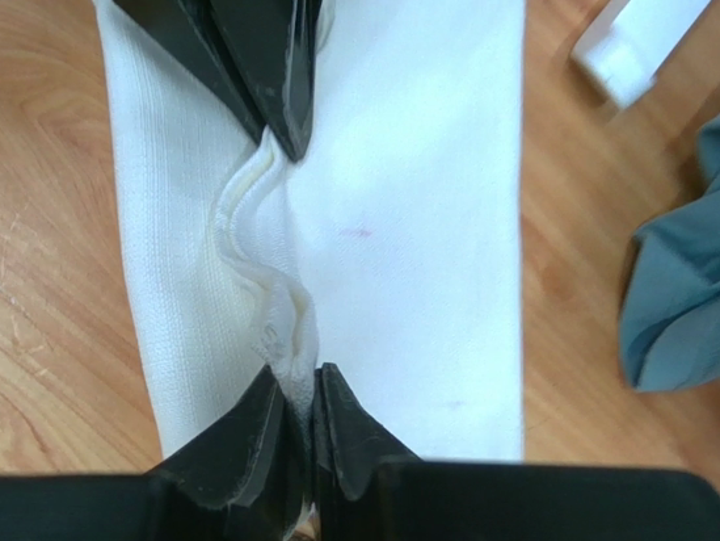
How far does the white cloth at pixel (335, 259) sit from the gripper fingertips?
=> 7.6 centimetres
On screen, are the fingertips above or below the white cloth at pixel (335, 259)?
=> below
